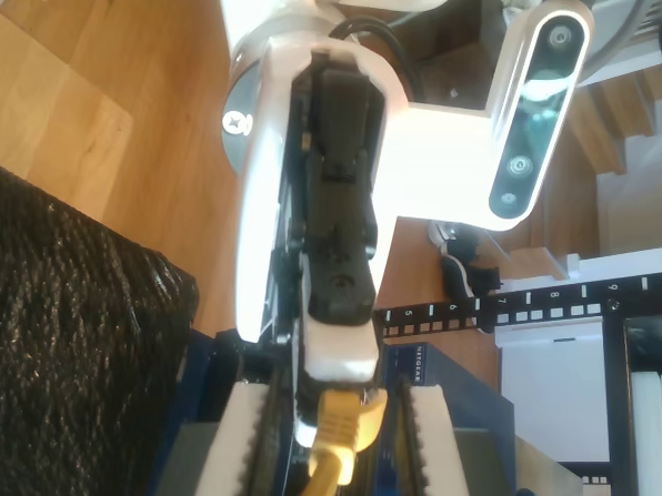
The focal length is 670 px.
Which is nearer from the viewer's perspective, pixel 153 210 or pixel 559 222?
pixel 153 210

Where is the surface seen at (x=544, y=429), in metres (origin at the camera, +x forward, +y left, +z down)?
(3.363, -1.064, 0.907)

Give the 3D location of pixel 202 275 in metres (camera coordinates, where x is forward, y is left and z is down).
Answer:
(1.983, 0.374, 0.081)

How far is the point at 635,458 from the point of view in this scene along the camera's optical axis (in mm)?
503

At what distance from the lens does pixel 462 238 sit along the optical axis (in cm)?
333.4

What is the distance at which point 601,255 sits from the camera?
13.066 feet

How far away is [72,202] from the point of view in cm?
69.8

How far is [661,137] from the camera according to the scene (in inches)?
165.44

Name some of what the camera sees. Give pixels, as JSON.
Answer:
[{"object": "cable", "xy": [341, 426]}]

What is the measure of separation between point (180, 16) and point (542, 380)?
2.52 m

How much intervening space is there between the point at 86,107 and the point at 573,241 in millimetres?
3429

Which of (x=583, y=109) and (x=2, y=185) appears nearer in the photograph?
(x=2, y=185)

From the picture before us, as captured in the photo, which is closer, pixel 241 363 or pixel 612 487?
pixel 612 487

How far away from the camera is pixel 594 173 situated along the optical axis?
4.31 metres

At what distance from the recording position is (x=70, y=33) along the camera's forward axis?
1.77m

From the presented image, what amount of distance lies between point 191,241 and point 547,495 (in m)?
1.32

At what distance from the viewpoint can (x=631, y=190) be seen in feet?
13.47

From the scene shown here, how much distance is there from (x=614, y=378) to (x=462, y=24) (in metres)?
2.54
